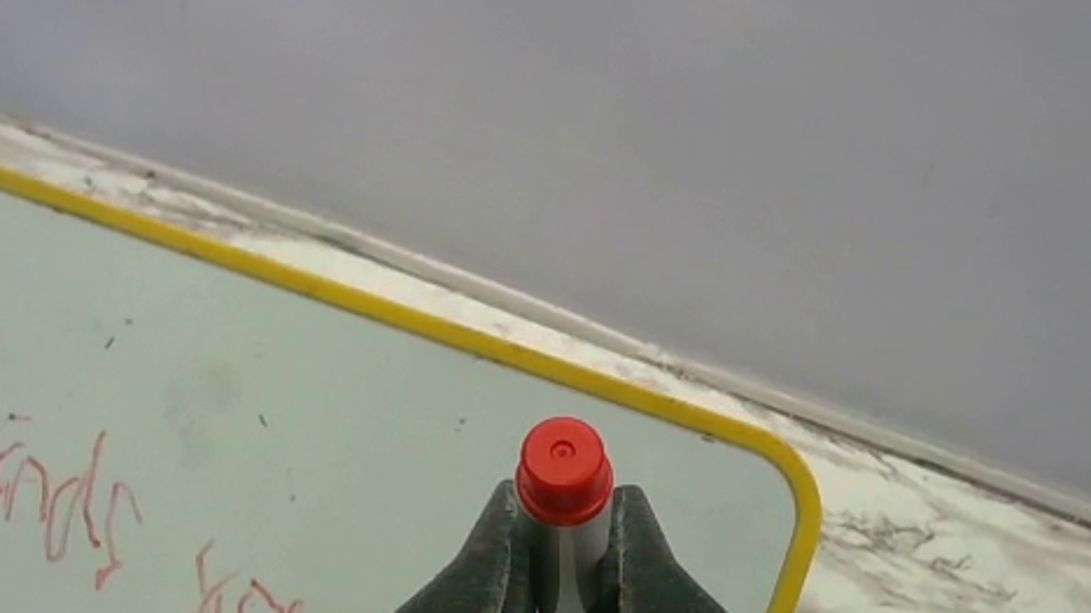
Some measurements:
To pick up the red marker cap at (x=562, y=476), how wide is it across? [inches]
0.5 in

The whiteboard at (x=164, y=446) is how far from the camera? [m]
0.223 m

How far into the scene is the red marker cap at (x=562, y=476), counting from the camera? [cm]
11.0 cm

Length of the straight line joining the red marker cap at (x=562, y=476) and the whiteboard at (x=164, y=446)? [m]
0.154 m

